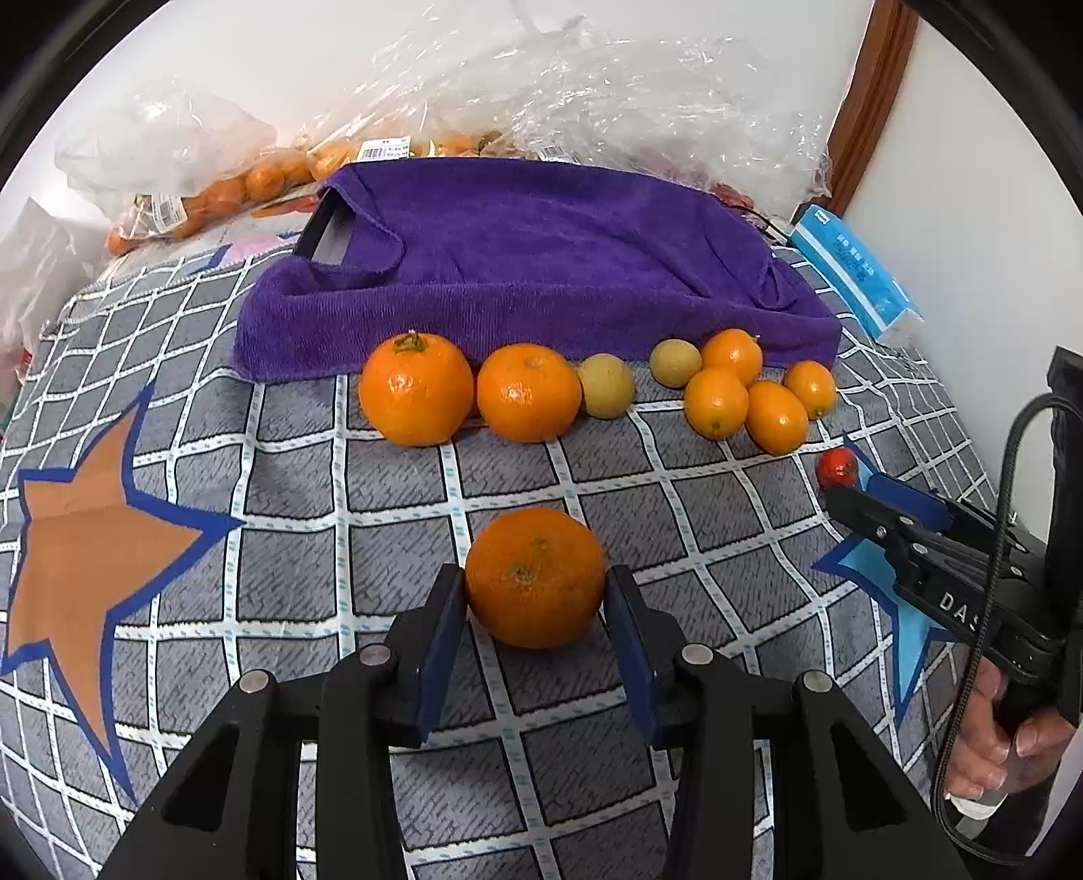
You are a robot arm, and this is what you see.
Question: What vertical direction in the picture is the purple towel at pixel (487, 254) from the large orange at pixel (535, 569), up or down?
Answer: Up.

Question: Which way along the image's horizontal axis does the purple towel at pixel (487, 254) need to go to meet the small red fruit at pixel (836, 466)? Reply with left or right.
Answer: Right.

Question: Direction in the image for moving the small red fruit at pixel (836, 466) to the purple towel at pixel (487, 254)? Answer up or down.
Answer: Up.

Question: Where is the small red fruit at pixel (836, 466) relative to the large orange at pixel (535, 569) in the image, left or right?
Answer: Right.

